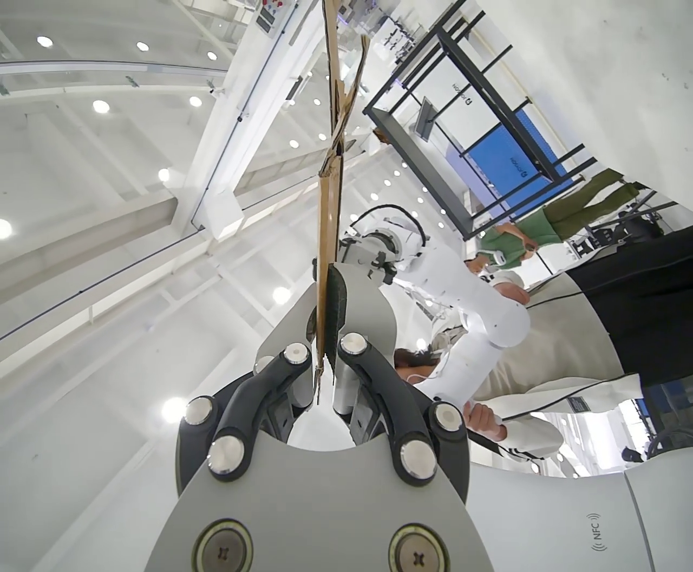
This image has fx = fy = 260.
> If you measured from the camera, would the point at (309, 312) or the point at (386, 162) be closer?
That's the point at (309, 312).
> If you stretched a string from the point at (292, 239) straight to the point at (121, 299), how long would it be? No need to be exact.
~8 feet
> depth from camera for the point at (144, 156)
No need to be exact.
11 feet, roughly.
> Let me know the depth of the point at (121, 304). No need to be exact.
It's 9 feet away.
